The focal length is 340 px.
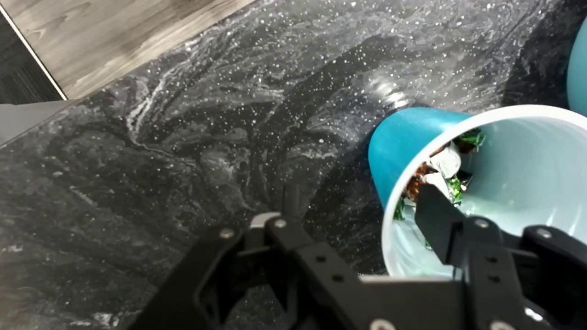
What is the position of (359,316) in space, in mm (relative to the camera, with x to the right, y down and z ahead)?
(13, 32, 72)

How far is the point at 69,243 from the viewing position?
0.269 meters

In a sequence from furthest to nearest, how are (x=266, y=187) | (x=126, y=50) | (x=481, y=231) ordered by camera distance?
1. (x=126, y=50)
2. (x=266, y=187)
3. (x=481, y=231)

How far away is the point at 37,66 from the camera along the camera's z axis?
42.04 inches

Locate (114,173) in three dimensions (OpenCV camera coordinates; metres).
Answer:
(-0.134, 0.005, 0.249)

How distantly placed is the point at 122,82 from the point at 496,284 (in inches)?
9.28

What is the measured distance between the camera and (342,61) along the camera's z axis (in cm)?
22.2

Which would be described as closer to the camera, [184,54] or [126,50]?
[184,54]

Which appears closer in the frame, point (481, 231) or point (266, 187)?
point (481, 231)

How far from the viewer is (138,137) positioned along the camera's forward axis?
239 millimetres

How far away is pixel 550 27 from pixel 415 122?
0.124 metres

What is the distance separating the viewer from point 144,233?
0.266 metres

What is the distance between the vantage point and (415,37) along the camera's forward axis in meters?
0.217

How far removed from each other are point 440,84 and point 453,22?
0.039m

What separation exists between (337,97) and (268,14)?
6.9 cm

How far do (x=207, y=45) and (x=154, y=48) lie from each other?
95.4 centimetres

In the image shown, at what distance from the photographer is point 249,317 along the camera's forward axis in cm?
29.6

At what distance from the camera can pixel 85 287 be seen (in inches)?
11.17

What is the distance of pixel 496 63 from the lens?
223mm

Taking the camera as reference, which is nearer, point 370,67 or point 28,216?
point 370,67

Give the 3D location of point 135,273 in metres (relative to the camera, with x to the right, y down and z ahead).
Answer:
(-0.133, 0.090, 0.279)

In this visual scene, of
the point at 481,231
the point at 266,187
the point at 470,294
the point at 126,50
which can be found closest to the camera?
the point at 470,294

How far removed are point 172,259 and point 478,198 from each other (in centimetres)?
23.3
